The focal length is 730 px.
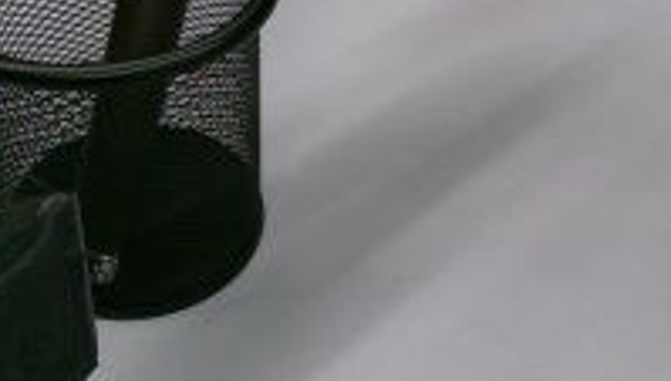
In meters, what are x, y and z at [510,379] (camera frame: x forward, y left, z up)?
(0.225, -0.055, -0.060)

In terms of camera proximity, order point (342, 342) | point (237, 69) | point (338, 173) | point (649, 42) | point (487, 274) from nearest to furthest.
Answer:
point (237, 69), point (342, 342), point (487, 274), point (338, 173), point (649, 42)

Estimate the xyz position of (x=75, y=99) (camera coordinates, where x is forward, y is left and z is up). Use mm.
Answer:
(166, 56, 20)

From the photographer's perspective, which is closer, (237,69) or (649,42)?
(237,69)

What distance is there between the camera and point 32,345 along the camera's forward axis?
0.074 m

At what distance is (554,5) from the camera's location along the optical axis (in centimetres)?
37.2

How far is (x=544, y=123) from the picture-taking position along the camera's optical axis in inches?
12.18

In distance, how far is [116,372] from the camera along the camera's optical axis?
0.719ft

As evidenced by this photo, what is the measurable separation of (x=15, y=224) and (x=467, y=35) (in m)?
0.299

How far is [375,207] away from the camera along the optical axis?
270mm

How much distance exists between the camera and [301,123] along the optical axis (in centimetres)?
29.7

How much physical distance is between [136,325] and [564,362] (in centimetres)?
13.6

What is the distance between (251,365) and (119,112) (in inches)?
3.58

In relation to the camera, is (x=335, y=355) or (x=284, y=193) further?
(x=284, y=193)

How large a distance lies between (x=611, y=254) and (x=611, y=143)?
0.204 ft

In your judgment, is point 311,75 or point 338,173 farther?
point 311,75

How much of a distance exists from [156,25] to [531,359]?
151mm

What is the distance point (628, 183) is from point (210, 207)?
0.172 metres

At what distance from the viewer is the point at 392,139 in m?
0.295

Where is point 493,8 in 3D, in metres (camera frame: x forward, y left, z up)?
(0.365, -0.080, 0.091)

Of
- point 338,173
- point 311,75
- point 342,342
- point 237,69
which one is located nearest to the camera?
point 237,69

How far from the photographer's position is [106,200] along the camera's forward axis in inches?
7.64

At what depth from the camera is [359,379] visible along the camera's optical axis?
0.222 m
